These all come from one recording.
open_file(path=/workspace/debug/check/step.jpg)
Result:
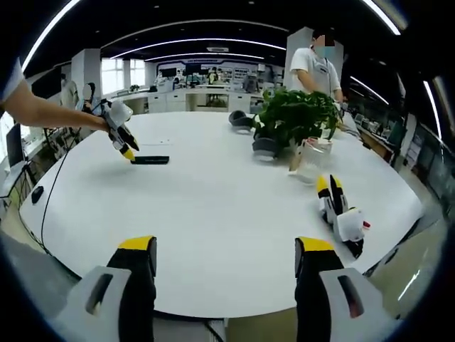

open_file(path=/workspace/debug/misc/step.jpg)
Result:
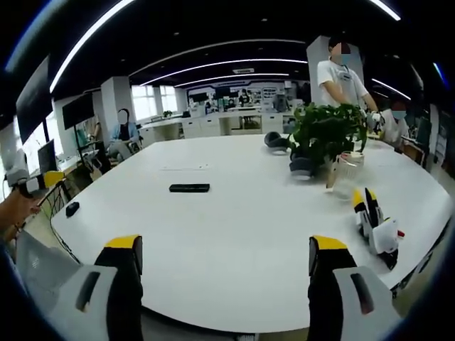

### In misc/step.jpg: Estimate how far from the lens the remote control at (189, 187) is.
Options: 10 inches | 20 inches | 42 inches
20 inches

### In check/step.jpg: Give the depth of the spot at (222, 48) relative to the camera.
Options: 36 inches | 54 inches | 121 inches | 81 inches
121 inches

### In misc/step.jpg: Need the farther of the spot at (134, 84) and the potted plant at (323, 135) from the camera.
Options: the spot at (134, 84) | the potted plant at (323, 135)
the spot at (134, 84)

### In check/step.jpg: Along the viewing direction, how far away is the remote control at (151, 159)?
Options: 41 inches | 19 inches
19 inches

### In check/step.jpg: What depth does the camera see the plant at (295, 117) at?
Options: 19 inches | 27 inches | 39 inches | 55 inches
19 inches

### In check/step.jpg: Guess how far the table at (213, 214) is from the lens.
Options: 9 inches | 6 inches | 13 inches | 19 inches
13 inches

